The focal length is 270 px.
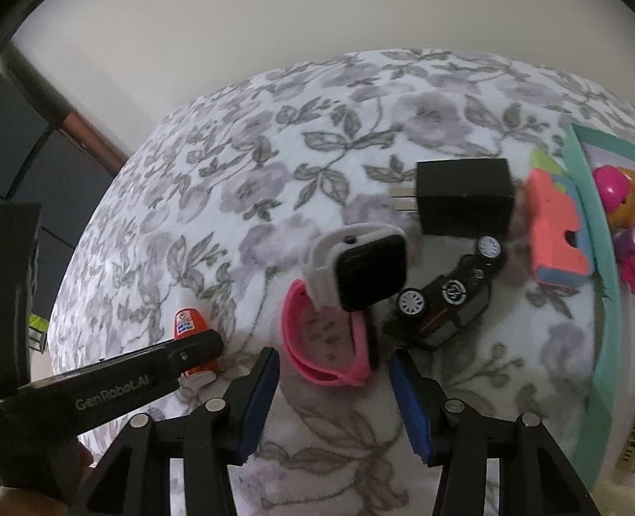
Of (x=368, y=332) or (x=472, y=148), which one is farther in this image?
(x=472, y=148)

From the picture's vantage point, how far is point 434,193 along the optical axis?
0.12m

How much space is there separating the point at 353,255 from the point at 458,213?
0.203 feet

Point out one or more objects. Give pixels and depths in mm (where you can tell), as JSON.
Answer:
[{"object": "black plug adapter", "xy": [463, 202], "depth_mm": 115}, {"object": "white-banded watch", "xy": [358, 268], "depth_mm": 113}, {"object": "teal-rimmed tray", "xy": [606, 266]}, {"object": "coral block", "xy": [555, 237], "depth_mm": 99}, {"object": "black toy car", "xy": [450, 298], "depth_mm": 100}, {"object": "pink watch band", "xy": [323, 368]}]

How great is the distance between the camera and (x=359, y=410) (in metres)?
0.12

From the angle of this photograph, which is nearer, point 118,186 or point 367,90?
point 367,90

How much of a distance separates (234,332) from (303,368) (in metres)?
0.06

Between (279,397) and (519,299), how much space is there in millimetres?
145

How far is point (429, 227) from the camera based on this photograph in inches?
5.60

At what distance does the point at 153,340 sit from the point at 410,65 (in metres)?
0.41

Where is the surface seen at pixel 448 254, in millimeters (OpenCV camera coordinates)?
(74, -3, 140)

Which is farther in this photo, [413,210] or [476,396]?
[413,210]

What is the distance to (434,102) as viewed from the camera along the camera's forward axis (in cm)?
20.1

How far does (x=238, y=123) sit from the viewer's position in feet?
1.08

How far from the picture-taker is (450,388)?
0.11 m

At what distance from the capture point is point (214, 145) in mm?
325

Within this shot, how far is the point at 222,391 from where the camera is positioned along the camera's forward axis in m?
0.15

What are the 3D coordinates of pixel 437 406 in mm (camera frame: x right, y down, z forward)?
(35, 43, 65)
